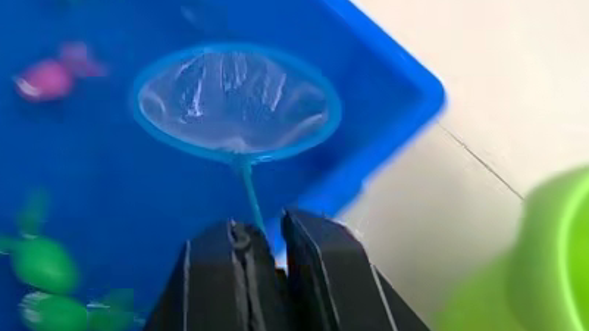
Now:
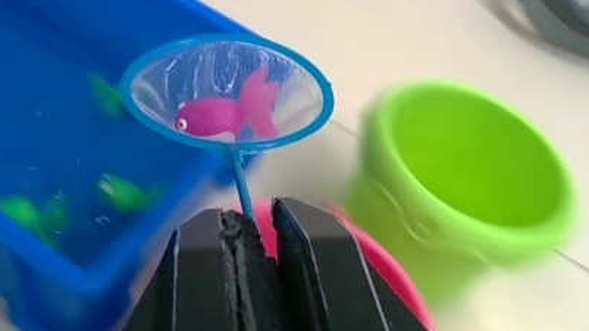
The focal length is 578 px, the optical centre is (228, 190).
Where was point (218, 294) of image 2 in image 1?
on the gripper
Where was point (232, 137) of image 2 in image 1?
moved
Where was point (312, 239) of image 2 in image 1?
on the gripper
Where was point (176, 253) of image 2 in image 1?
on the gripper
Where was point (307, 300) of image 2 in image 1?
on the gripper
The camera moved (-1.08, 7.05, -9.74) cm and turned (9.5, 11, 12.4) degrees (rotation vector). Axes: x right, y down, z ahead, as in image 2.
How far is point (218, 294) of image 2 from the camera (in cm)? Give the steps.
In image 1: it moves with the camera, so can't triangulate
Estimated depth ≈ 6.5 cm
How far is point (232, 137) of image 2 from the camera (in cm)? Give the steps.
In image 1: it moved, so can't triangulate
Estimated depth ≈ 20.0 cm
